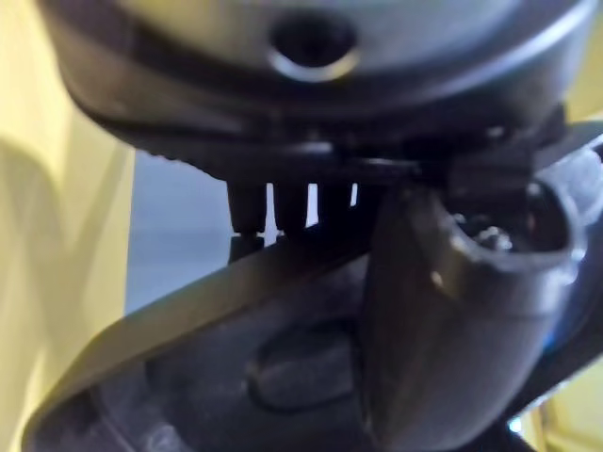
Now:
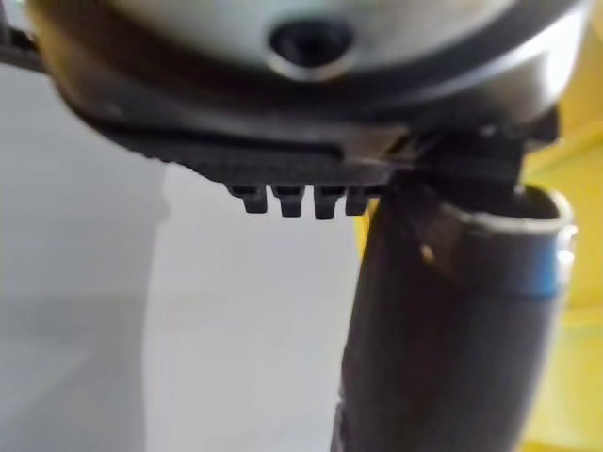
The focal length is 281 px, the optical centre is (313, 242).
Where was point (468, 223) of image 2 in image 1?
moved
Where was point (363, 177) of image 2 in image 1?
on the gripper
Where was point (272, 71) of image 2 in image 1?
moved
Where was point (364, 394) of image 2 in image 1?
on the gripper
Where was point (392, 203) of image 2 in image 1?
on the gripper
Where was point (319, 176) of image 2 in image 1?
on the gripper
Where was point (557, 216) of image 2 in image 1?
on the gripper
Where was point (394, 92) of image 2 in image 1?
on the gripper
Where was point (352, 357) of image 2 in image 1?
on the gripper
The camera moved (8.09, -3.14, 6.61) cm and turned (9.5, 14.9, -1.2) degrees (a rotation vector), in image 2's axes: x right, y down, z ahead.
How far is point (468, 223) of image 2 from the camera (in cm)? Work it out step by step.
Match in image 1: it moved, so can't triangulate
Estimated depth: about 4.3 cm
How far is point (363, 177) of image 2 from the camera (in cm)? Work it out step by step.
Match in image 1: it moves with the camera, so can't triangulate
Estimated depth: about 6.4 cm
